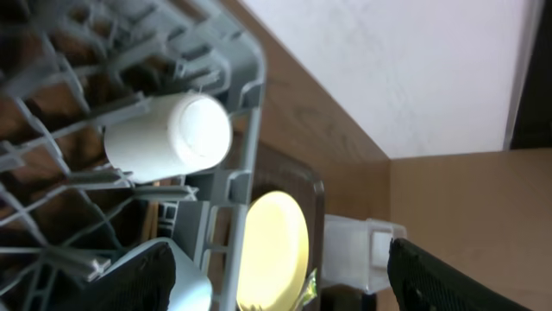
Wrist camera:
Compared with the fingertips, the yellow round plate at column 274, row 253 sits off to the side by five millimetres to the left.
The gripper's remaining advance to be level with the yellow round plate is two hundred fifty-four millimetres.
